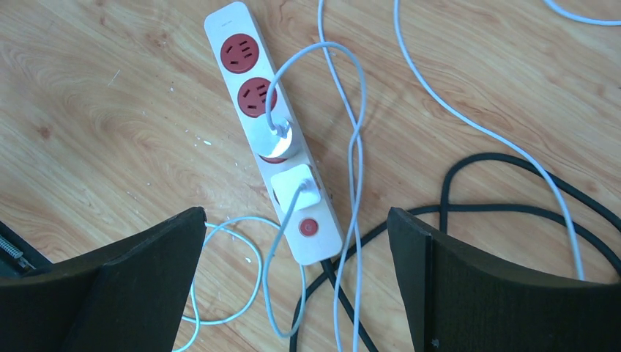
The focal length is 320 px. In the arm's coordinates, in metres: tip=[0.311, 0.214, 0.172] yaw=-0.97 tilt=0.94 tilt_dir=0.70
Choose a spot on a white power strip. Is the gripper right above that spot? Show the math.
White power strip: pixel (313, 234)
Where the gripper would land: (322, 205)
Offset right in the image ≈ -0.008 m
Offset up in the image ≈ -0.025 m
Image right, in the arm's axes = (cos(yaw), sin(yaw)) = (cos(-0.97), sin(-0.97)) = (0.565, -0.825)
Image up, in the arm's axes = (-sin(yaw), cos(yaw)) = (0.825, 0.565)
Move = offset right × image right + offset up × image up = -0.008 × (0.565, -0.825) + (-0.025) × (0.825, 0.565) = (-0.025, -0.008) m
Goal = tip + move = (0.311, 0.214) + (-0.025, -0.008) = (0.286, 0.206) m
Distance to move = √((-0.025)² + (-0.008)²) = 0.026 m
Lined up (within 0.02 m)? 0.026 ≥ 0.02, so no
